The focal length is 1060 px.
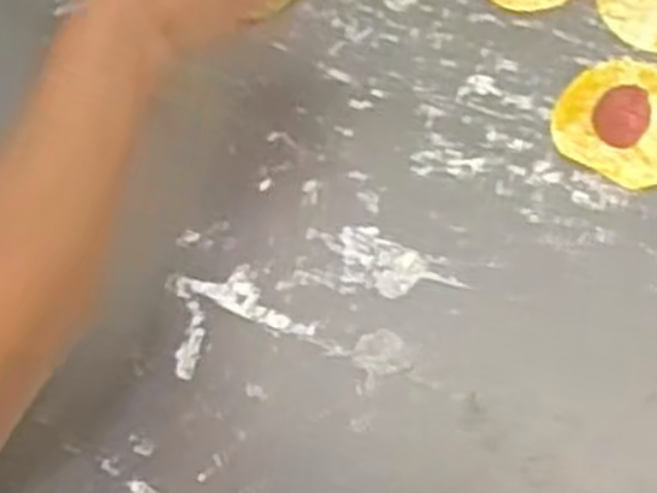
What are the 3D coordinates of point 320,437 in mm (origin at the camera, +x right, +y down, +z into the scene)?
(-4, 96, 530)

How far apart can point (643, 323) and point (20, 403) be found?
30.6 centimetres

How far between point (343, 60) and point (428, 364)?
20.7cm

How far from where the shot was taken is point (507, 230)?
0.578 meters

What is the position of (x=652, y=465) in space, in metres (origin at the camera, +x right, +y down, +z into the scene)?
(0.159, 0.107, 0.503)

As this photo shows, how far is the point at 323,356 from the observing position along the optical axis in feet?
1.815

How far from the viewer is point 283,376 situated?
1.805 feet

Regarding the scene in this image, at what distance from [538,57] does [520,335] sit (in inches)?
7.22

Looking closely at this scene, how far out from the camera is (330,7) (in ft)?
2.201

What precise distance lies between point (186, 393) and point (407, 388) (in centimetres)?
11.3

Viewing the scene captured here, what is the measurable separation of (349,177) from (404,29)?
110 millimetres

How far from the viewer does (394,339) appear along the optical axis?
1.809 ft

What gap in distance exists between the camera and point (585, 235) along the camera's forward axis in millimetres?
568

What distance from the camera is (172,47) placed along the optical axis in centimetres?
53.2

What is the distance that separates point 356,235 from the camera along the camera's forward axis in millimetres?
588

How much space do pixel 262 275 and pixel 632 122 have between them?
22.1cm

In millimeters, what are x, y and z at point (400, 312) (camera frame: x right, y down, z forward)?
(38, 35, 561)

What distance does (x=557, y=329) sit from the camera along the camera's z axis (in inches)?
21.39

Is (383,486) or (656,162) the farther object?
(656,162)
